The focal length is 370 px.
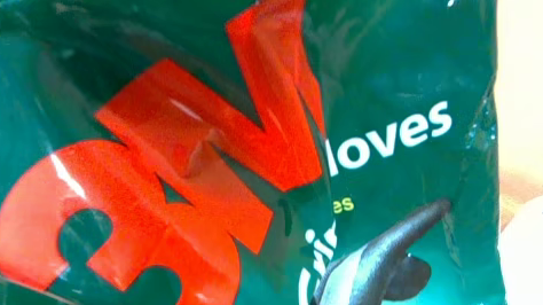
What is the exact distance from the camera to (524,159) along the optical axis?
411 millimetres

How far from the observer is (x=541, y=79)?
381 mm

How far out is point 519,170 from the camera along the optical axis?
416mm

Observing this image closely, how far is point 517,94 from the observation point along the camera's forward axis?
1.312 ft

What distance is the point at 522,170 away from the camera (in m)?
0.41

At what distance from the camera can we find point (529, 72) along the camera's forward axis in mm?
387
